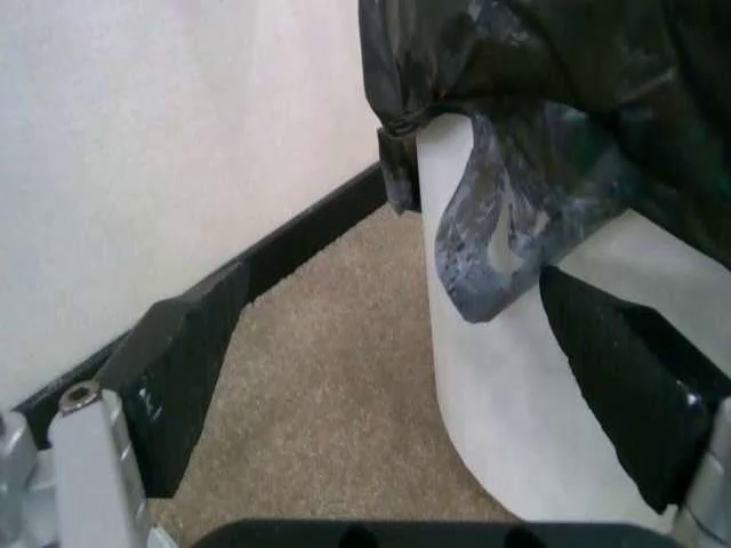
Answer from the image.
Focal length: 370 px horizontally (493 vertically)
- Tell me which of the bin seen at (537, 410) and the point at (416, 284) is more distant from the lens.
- For the bin seen at (537, 410) versus the point at (416, 284), the deeper object is the point at (416, 284).
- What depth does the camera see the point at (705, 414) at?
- From the viewpoint of this photo, the point at (705, 414) is 0.070 m away.
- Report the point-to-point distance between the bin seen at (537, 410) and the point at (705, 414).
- Measured in 3D, the distance from the bin seen at (537, 410) to the point at (705, 414) is 0.147 m.
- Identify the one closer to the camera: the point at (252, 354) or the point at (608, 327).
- The nearer to the camera, of the point at (252, 354) and the point at (608, 327), is the point at (608, 327).
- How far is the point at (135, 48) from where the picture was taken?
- The camera is separated from the point at (135, 48) by 0.314 m.
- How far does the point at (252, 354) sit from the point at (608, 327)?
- The segment joining the point at (608, 327) and the point at (252, 354) has a length of 0.375 m.
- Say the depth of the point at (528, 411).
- The point at (528, 411) sits 0.214 m from the camera.
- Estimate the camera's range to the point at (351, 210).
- The image puts the point at (351, 210) at a depth of 0.533 m.
